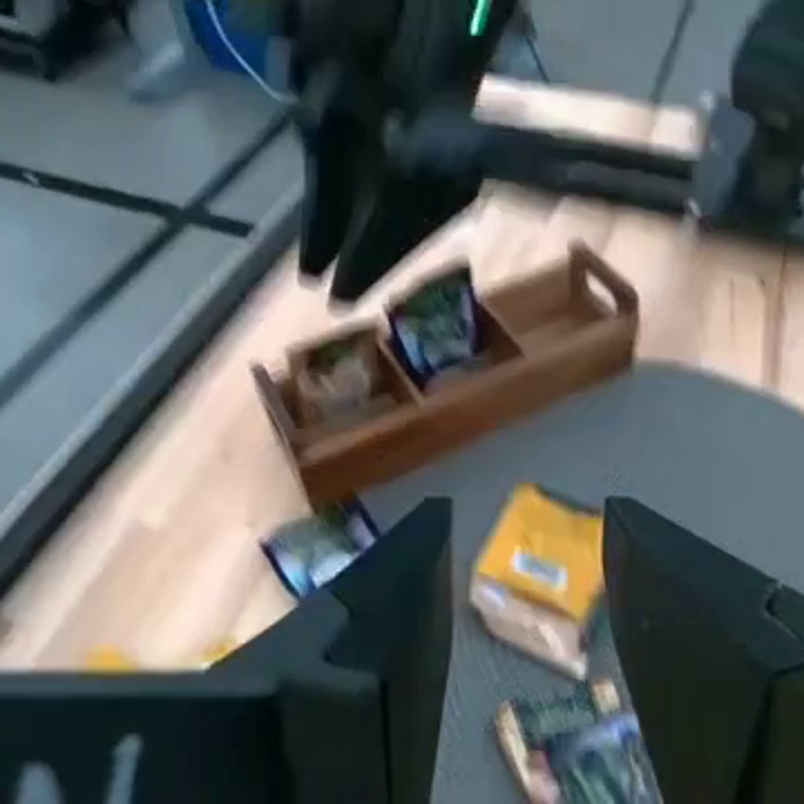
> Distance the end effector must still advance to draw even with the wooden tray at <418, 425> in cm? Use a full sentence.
The fingertips would draw even with the wooden tray at <418, 425> after a forward move of 30.9 centimeters.
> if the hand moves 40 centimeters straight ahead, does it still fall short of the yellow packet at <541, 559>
No.
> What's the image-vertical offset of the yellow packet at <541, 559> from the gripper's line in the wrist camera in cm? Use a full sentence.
Seen from the wrist camera, the yellow packet at <541, 559> sits off the gripper axis vertically, at 16.2 centimeters down.
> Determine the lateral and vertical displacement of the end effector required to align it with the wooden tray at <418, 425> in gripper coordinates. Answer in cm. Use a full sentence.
To line the gripper up with the wooden tray at <418, 425> in its own frame, it should move 4.0 centimeters left and 10.2 centimeters down.
